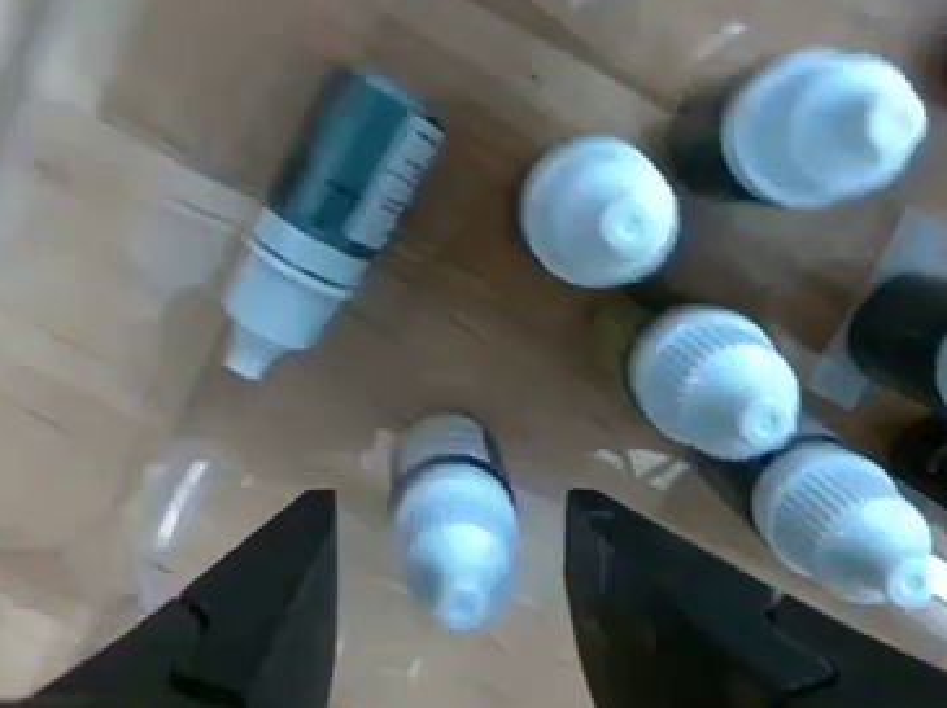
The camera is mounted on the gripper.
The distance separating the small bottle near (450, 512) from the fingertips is 0.5 centimeters.
